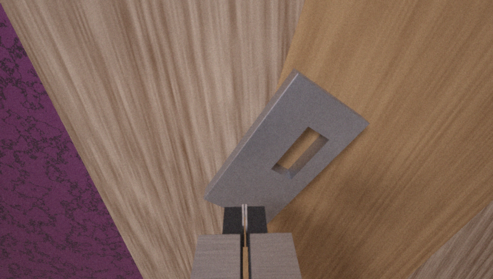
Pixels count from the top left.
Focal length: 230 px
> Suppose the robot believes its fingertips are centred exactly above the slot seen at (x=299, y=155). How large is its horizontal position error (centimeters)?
4
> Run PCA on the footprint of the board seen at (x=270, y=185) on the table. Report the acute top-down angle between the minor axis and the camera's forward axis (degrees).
57
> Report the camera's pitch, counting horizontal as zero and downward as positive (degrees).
59
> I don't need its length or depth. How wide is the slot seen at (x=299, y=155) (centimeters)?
2
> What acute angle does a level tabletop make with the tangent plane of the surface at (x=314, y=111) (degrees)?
0
